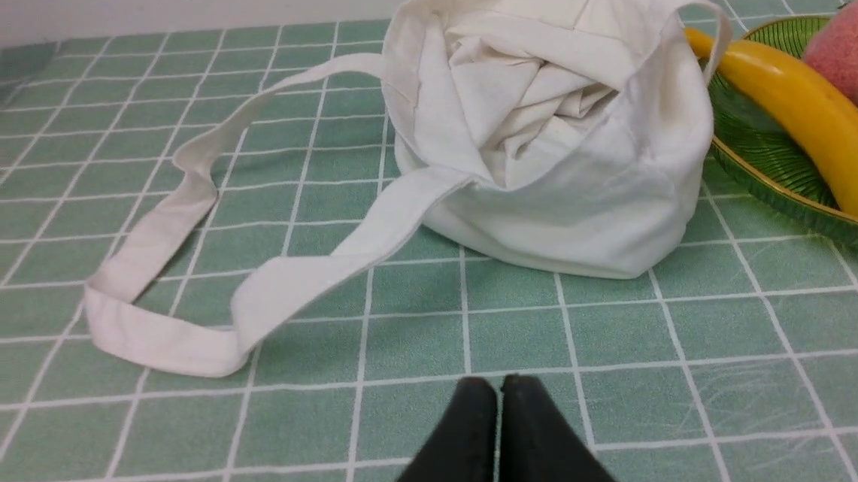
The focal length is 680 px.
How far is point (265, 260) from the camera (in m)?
0.36
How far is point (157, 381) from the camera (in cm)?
30.2
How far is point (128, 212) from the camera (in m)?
0.40
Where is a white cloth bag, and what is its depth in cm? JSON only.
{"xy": [556, 129], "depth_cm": 43.4}
